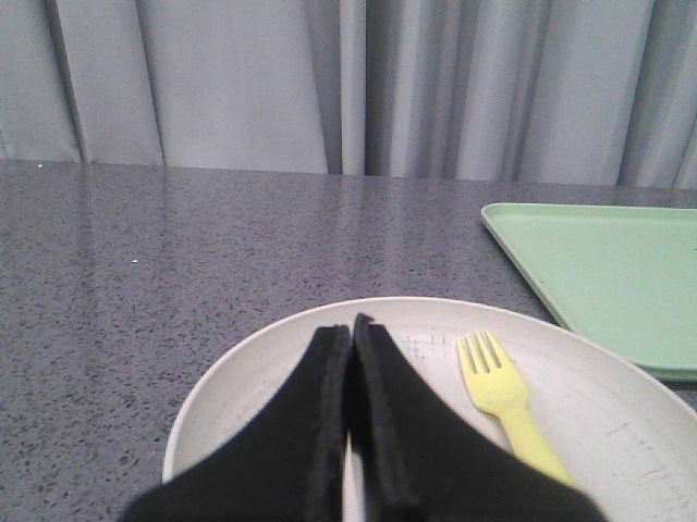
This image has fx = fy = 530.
1. Between the spot at pixel (450, 423) and the yellow fork at pixel (503, 397), what's closest to the camera?
the spot at pixel (450, 423)
2. The spot at pixel (400, 311) and the spot at pixel (595, 207): how much farther off is the second one?
Around 223 millimeters, I think.
3. Report the depth difference of the spot at pixel (380, 44) with respect to the pale cream plate at pixel (251, 369).
My estimate is 373 millimeters.
